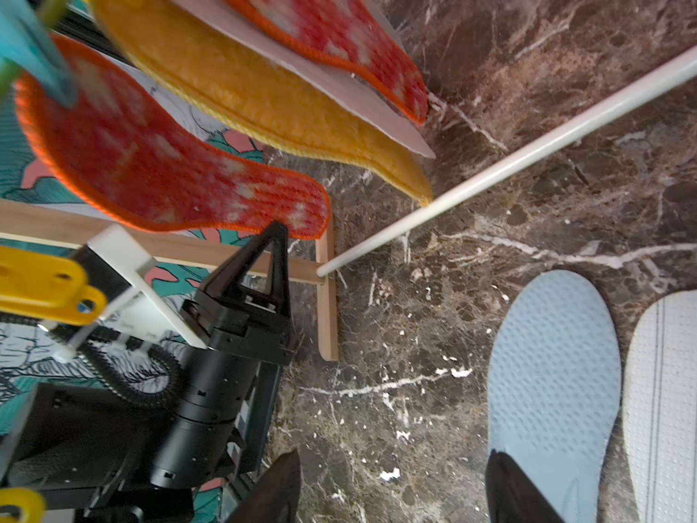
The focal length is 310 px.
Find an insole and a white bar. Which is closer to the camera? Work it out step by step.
Insole: at (115, 148), depth ~ 15.5 cm
White bar: at (507, 166), depth ~ 23.7 cm
Compare the depths: 15.5 < 23.7
Answer: insole
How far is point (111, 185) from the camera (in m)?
0.153
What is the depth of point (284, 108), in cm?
18.2
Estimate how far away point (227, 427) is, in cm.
25.0
